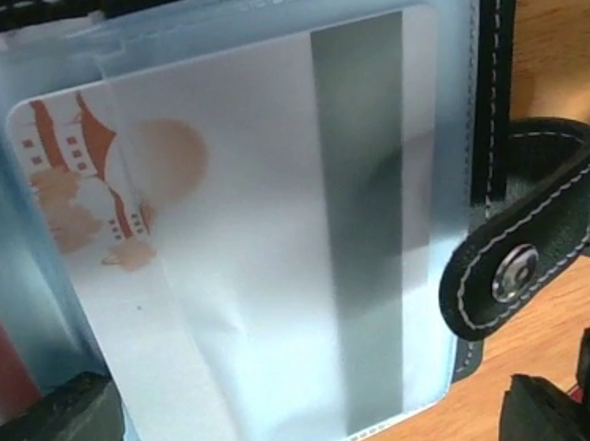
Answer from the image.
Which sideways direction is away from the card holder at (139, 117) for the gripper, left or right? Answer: right
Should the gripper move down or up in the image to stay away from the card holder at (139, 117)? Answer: down
